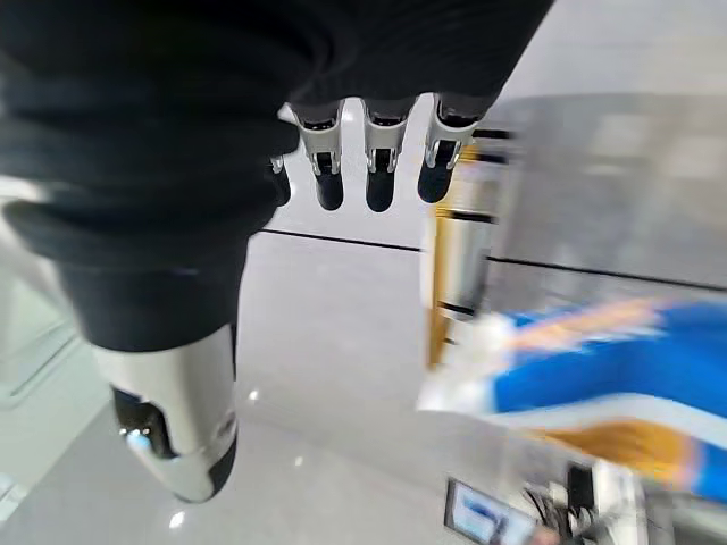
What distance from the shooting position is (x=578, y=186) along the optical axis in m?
0.400

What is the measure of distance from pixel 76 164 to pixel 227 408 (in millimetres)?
75

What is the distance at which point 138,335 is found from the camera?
2.61 inches

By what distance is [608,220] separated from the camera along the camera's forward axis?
0.409 meters

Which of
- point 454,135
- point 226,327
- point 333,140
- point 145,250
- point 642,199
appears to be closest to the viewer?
point 145,250

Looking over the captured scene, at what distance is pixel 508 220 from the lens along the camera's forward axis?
0.467 meters

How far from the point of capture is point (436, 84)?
89 mm

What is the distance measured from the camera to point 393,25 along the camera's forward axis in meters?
0.071

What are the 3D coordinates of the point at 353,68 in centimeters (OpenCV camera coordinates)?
(0.2, -5.1, 8.3)

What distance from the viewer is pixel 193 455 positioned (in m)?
0.099

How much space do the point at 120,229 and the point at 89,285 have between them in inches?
0.47

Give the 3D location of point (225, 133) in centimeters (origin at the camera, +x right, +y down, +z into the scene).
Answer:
(-1.9, -2.5, 5.8)

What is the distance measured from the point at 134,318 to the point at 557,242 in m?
0.501

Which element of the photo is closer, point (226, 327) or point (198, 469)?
point (226, 327)

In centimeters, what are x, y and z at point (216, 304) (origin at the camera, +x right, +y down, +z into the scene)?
(-2.6, 0.3, 7.2)

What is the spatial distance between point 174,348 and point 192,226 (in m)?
0.025

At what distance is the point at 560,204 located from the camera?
0.422 m

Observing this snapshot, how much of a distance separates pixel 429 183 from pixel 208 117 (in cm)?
14.3

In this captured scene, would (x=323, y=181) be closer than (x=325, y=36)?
No

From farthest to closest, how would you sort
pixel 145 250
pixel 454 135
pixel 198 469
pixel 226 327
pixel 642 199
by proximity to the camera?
pixel 642 199 → pixel 454 135 → pixel 198 469 → pixel 226 327 → pixel 145 250

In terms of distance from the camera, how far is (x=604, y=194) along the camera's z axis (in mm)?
393

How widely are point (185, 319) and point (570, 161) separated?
1.458 feet

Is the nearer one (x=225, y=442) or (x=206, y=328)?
(x=206, y=328)
